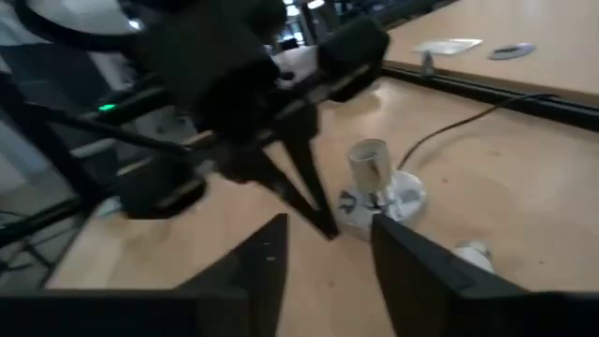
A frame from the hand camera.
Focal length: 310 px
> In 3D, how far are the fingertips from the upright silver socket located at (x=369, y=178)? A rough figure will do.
Approximately 20 centimetres.
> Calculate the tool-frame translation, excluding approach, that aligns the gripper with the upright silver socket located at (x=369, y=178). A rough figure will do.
5 centimetres to the right, 6 centimetres down.
